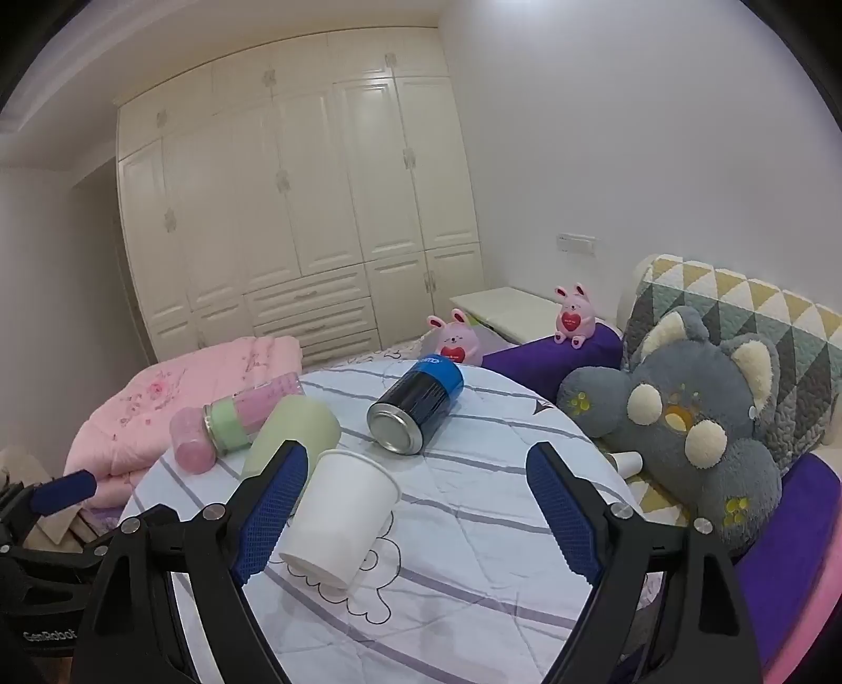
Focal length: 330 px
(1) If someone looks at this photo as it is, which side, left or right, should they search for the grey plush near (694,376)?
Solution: right
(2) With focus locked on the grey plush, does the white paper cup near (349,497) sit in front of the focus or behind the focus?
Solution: in front of the focus
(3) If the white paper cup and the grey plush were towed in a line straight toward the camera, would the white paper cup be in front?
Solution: yes
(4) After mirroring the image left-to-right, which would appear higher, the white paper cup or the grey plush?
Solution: the grey plush
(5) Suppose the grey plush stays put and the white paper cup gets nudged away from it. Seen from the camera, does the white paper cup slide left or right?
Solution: left
